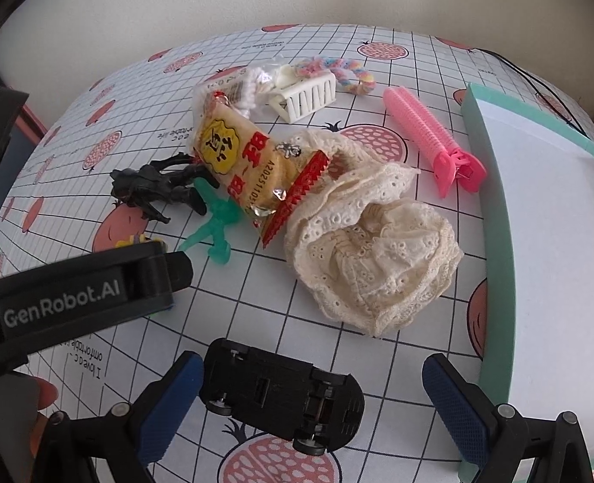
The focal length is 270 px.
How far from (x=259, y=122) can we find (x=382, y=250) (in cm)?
16.8

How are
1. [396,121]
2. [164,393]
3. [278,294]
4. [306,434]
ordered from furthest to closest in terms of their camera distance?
[396,121] > [278,294] > [306,434] > [164,393]

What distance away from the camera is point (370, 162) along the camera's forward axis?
0.507ft

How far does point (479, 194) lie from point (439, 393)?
139 millimetres

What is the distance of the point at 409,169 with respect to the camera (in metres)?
0.125

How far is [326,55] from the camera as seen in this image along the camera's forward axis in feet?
0.890

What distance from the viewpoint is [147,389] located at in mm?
69

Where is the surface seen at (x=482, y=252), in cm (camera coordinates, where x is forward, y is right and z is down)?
(13.3, 11.2, 0.3)

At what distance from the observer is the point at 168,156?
21.9 cm

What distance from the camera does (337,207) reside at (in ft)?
0.372

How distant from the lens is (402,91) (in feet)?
0.588

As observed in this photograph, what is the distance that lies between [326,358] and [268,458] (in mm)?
63

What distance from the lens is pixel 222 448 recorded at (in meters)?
0.106

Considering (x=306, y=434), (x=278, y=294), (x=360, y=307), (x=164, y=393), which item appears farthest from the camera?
(x=278, y=294)

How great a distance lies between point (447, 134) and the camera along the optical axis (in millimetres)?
150

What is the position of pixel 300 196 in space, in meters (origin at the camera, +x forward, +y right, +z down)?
(0.125, 0.002, -0.022)

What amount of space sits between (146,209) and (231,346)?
0.117 meters

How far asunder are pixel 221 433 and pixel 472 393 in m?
0.122

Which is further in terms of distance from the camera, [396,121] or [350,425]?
[396,121]

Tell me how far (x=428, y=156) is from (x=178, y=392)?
0.623ft

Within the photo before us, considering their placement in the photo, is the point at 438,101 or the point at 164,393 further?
the point at 438,101

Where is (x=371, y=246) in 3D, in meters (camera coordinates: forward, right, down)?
(0.115, 0.033, 0.002)

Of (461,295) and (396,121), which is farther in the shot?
(396,121)
